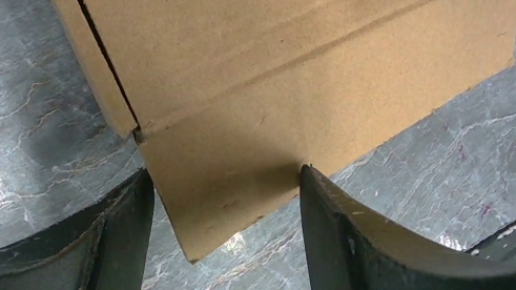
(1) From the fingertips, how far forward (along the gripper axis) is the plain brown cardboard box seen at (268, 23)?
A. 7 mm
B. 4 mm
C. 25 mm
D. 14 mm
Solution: C
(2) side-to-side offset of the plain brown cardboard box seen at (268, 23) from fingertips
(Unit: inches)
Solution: right: 0.5 in
